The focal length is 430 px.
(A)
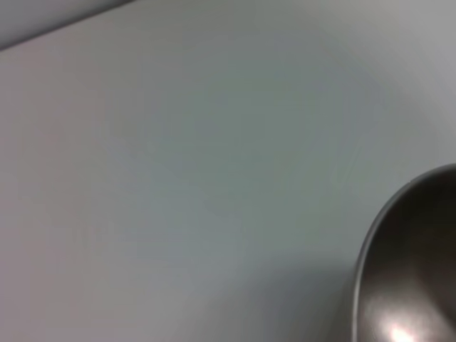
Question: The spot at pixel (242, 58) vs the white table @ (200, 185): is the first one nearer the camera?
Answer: No.

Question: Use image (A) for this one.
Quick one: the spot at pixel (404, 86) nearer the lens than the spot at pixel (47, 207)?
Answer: No.

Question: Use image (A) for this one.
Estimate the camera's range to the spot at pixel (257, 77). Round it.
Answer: About 35 cm.

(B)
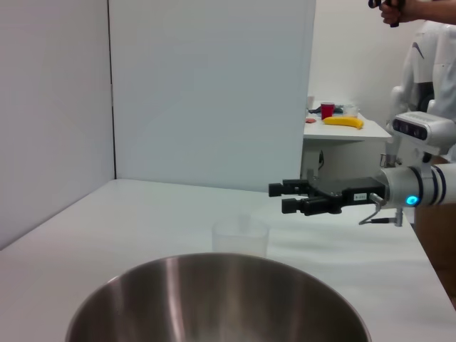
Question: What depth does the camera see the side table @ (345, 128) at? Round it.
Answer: About 196 cm.

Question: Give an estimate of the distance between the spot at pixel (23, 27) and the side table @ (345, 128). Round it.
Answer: About 159 cm.

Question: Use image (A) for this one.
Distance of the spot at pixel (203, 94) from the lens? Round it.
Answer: About 33 cm.

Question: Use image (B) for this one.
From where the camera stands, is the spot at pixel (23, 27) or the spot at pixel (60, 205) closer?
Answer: The spot at pixel (23, 27).

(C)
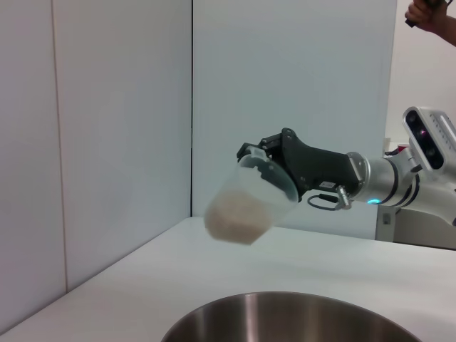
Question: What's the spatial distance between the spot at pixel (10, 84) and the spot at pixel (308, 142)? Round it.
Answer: About 55 cm.

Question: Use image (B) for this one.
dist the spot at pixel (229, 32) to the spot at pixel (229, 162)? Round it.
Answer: About 25 cm.

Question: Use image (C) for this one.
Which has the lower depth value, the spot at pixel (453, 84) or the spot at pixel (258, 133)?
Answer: The spot at pixel (258, 133).

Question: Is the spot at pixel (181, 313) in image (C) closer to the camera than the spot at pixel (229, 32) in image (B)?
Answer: Yes.

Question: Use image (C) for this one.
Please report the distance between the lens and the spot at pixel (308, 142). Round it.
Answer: About 86 cm.

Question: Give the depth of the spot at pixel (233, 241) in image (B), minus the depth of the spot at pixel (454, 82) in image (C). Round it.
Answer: -180 cm.

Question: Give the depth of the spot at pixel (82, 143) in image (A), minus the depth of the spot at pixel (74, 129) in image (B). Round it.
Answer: -48 cm.

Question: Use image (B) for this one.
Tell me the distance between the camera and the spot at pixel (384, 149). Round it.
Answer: About 233 cm.

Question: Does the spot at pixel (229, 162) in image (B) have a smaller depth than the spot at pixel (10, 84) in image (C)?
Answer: No.

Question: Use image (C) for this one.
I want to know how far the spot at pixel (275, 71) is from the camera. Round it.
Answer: About 85 cm.

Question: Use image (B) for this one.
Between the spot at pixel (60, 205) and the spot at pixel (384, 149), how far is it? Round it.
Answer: About 195 cm.

